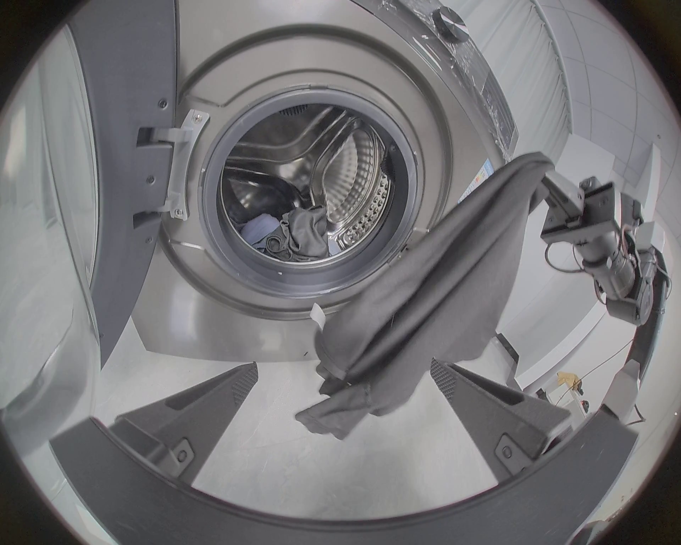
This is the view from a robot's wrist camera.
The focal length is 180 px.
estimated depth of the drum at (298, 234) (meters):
0.397
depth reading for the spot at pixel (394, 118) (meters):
0.187
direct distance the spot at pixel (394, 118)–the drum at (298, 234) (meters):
0.288
